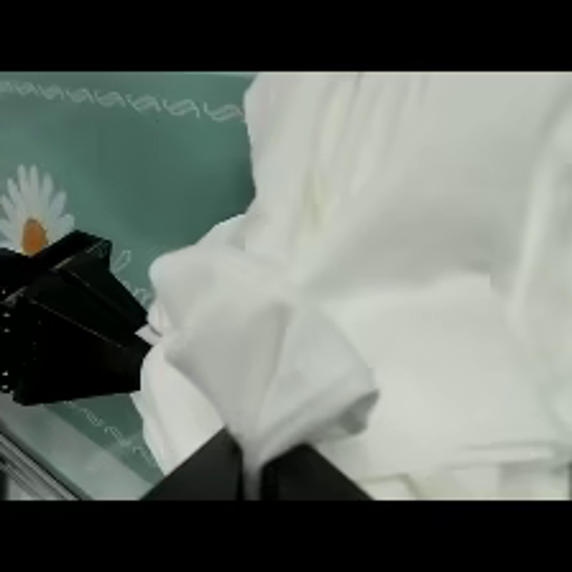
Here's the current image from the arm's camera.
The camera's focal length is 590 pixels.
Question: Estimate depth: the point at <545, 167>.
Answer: 0.212 m

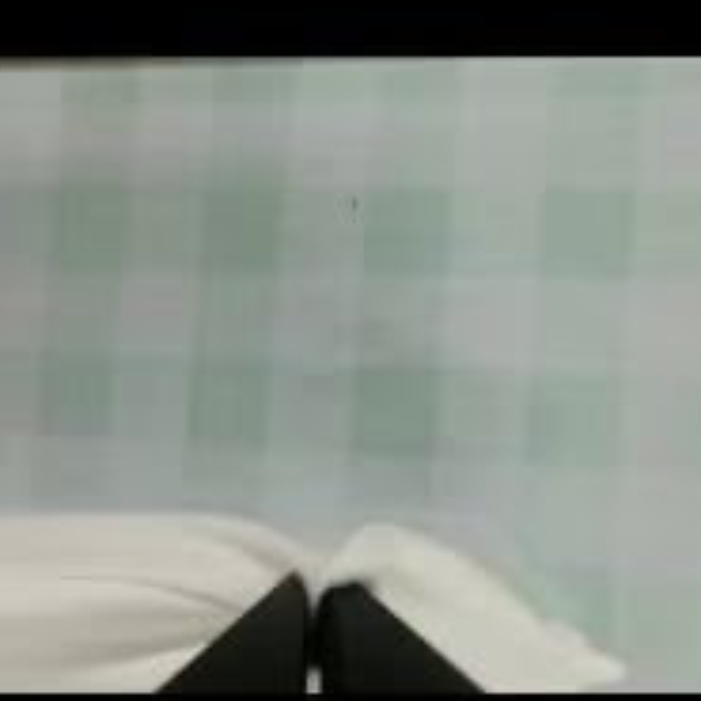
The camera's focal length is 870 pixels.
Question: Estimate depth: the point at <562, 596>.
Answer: 0.377 m

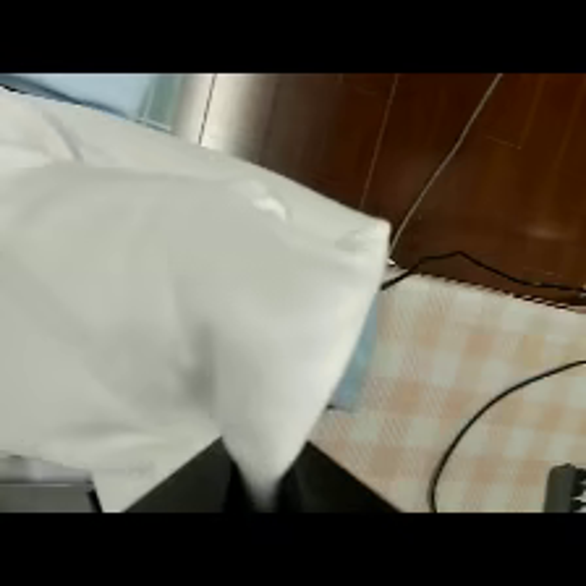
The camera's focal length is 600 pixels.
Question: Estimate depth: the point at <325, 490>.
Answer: 0.144 m

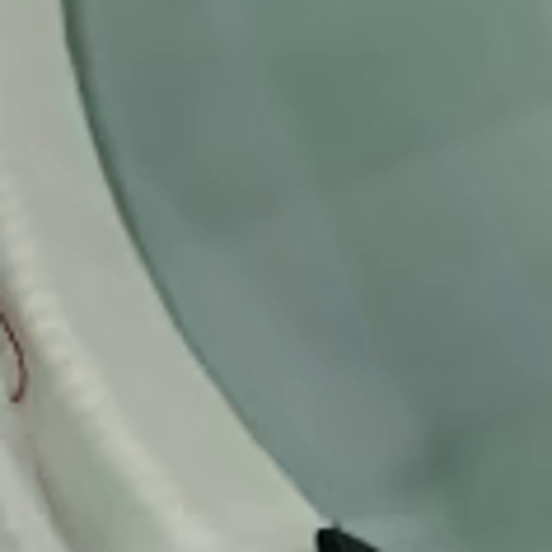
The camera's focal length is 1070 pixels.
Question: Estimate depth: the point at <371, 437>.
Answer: 0.192 m

